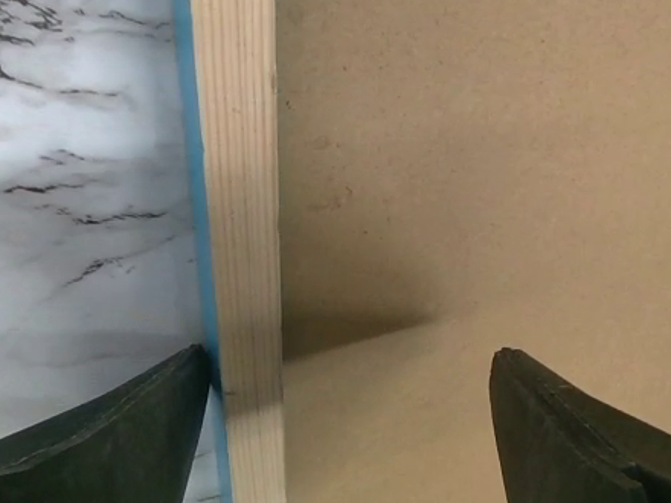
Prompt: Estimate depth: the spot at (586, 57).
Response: 5.9 in.

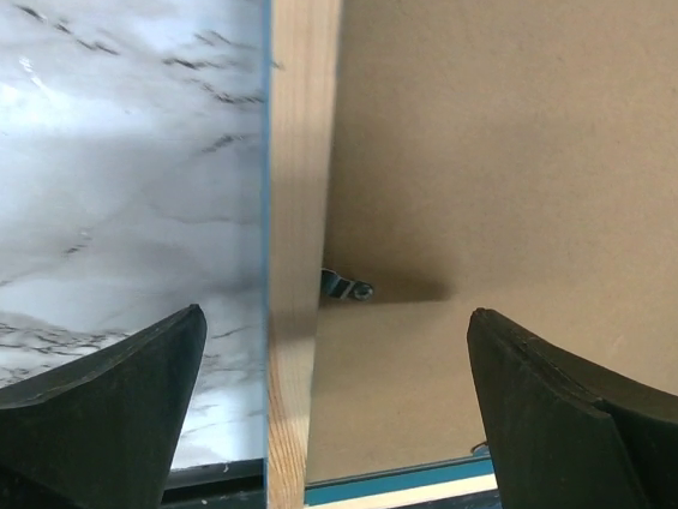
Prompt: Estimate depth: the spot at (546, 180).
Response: 5.8 in.

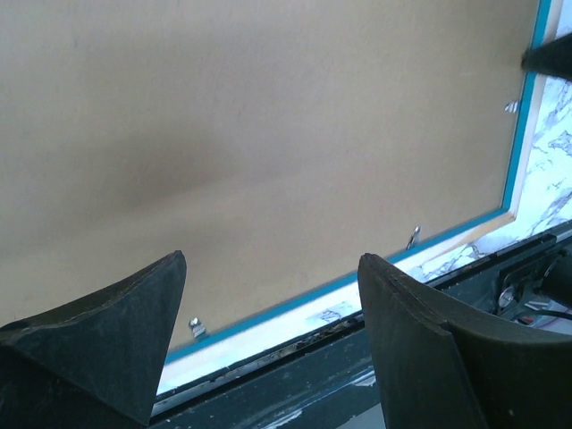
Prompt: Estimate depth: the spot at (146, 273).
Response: 4.5 in.

